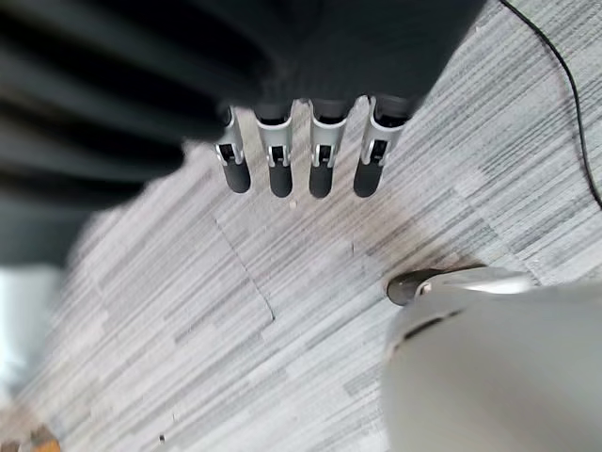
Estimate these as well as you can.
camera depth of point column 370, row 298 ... 23.4 inches
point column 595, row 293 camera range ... 6.4 inches
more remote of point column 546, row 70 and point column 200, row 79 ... point column 546, row 70
